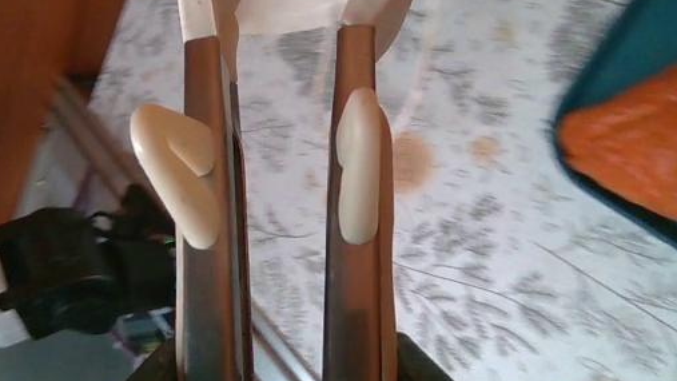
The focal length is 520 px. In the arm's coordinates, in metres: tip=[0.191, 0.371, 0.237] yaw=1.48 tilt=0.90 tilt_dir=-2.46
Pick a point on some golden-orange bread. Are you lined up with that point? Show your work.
Golden-orange bread: at (636, 141)
Spot straight below the gripper: (579, 286)
Offset right in the picture ≈ 0.035 m
Offset up in the picture ≈ 0.063 m
Picture right, in the arm's axes = (cos(yaw), sin(yaw)) = (cos(1.48), sin(1.48)) = (0.091, 0.996)
Picture up, in the arm's axes = (-sin(yaw), cos(yaw)) = (-0.996, 0.091)
Move = offset right · picture right + offset up · picture up = 0.035 · (0.091, 0.996) + 0.063 · (-0.996, 0.091) = (-0.060, 0.041) m
New position = tip + move = (0.191, 0.371) + (-0.060, 0.041) = (0.131, 0.412) m
Distance to move = √((-0.060)² + 0.041²) = 0.073 m
Lined up (within 0.02 m)? 0.073 ≥ 0.02, so no
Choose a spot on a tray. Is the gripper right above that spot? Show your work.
Tray: at (656, 32)
Spot straight below the gripper: (579, 286)
Offset right in the picture ≈ 0.043 m
Offset up in the picture ≈ 0.118 m
Picture right, in the arm's axes = (cos(yaw), sin(yaw)) = (cos(1.48), sin(1.48)) = (0.091, 0.996)
Picture up, in the arm's axes = (-sin(yaw), cos(yaw)) = (-0.996, 0.091)
Move = offset right · picture right + offset up · picture up = 0.043 · (0.091, 0.996) + 0.118 · (-0.996, 0.091) = (-0.114, 0.054) m
New position = tip + move = (0.191, 0.371) + (-0.114, 0.054) = (0.077, 0.425) m
Distance to move = √((-0.114)² + 0.054²) = 0.126 m
Lined up (within 0.02 m)? 0.126 ≥ 0.02, so no
